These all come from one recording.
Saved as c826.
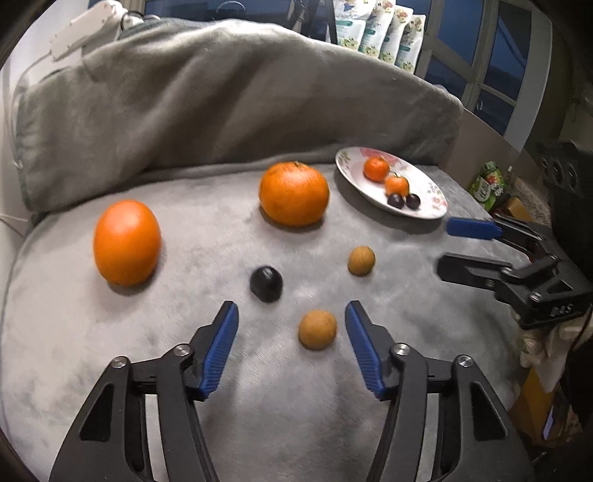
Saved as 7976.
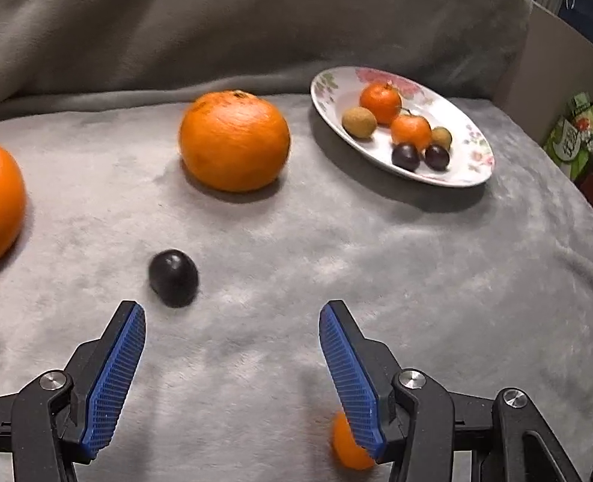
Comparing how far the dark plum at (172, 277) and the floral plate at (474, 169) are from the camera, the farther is the floral plate.
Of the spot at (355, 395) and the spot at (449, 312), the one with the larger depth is the spot at (449, 312).
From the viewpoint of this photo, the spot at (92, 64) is 0.248 m away.
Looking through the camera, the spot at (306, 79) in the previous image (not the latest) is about 0.232 m away.
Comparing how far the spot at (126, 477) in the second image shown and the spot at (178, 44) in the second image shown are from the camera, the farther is the spot at (178, 44) in the second image shown.
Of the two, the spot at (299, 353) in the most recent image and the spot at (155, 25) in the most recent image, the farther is the spot at (155, 25) in the most recent image.
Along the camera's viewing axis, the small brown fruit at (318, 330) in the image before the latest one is 0.140 m out.
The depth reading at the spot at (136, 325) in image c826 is 0.136 m.
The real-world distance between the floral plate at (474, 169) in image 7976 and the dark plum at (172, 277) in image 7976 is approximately 0.259 m.
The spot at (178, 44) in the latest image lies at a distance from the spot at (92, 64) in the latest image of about 0.076 m.
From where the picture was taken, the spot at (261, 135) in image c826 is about 0.280 m away.
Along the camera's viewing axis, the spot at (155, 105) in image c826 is 0.183 m out.
